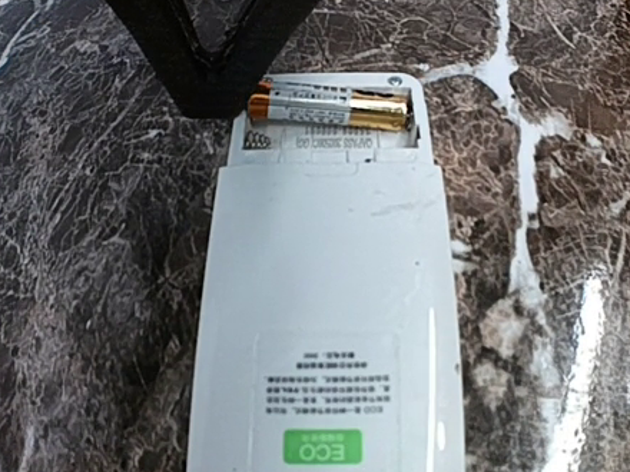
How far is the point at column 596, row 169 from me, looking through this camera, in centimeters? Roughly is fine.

Roughly 13cm.

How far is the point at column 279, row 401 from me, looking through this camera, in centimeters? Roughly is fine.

Roughly 9cm.

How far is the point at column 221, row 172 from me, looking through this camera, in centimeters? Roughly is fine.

Roughly 12cm.

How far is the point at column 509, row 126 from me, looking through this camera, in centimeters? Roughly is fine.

Roughly 14cm.

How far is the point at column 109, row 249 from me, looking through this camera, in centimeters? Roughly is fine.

Roughly 14cm.

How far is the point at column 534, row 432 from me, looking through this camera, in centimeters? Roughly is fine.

Roughly 10cm.

